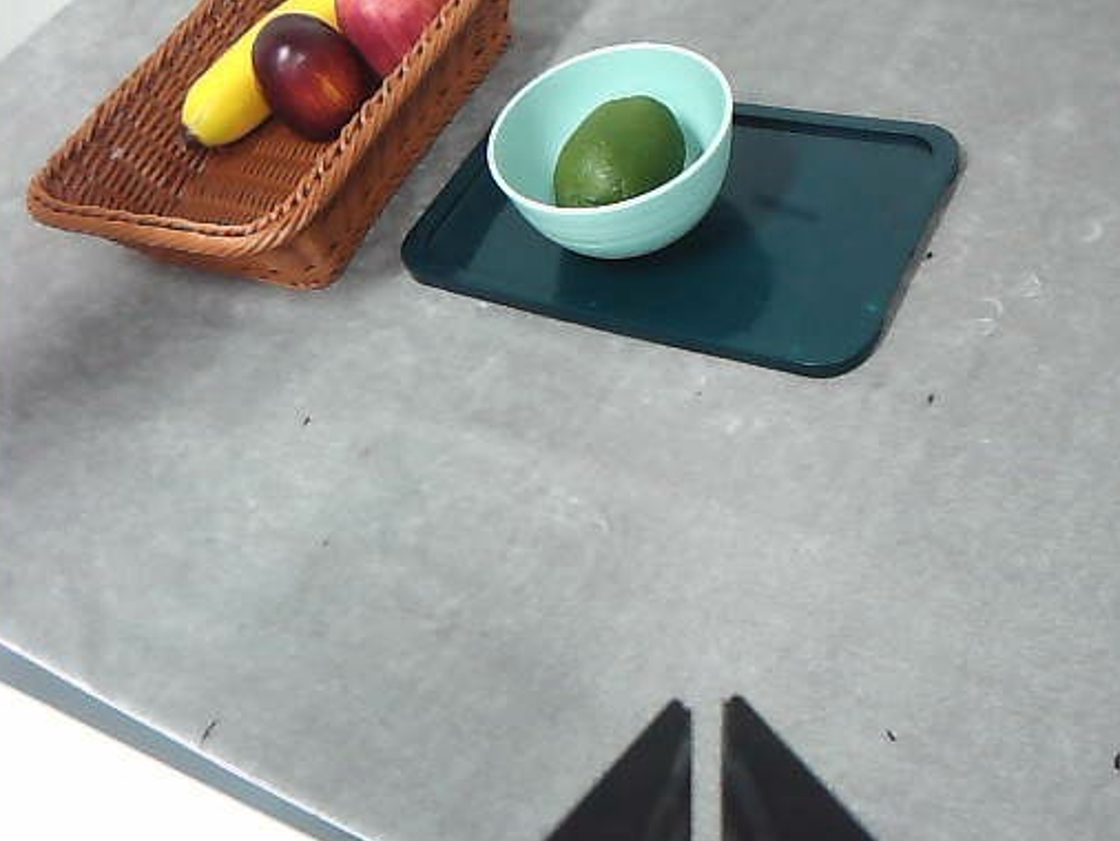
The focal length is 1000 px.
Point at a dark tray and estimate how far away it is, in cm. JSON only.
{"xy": [817, 242], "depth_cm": 48.7}
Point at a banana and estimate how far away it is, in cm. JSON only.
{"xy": [244, 87], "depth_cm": 58.1}
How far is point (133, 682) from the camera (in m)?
0.428
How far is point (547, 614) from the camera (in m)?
0.407
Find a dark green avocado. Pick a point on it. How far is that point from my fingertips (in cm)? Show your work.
Where the fingertips would meet: at (709, 732), depth ≈ 12.3 cm
Dark green avocado: at (616, 153), depth ≈ 46.3 cm
Forward = object depth - fingertip depth = 46.3 - 12.3 = 34.0 cm
Right of the fingertips ≈ -4.0 cm
Down from the fingertips ≈ -18.7 cm
Straight-line distance = √(forward² + right² + down²) = √(34.0² + (-4.0)² + (-18.7)²) = 39.0 cm
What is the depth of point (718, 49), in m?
0.593
